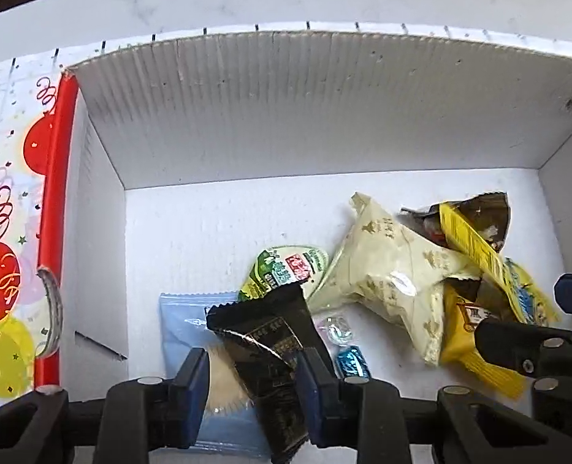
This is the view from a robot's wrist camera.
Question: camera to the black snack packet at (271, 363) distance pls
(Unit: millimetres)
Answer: 191 mm

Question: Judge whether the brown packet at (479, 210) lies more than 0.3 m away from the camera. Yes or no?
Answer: No

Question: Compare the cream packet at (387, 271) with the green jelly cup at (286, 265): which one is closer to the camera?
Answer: The cream packet

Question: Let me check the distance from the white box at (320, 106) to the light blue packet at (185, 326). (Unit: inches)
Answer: 5.0 in

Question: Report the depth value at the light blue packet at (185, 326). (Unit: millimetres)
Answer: 222 mm

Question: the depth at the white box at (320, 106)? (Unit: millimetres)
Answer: 215 mm

